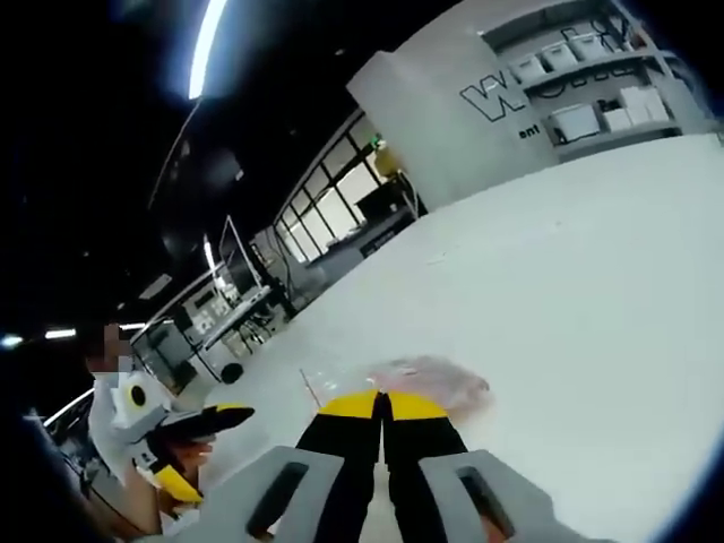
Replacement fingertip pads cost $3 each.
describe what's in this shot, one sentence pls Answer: A closed gripper with black and yellow fingertips is over a white surface with a clear plastic item on it, with a second gripper at the left and a workshop-like room behind.
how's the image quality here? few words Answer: Soft and a bit blurry
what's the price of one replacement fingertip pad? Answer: $3 each
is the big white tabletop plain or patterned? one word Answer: Plain
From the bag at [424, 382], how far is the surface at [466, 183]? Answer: A string stretched from the bag at [424, 382] to the surface at [466, 183] would measure 2.640 m.
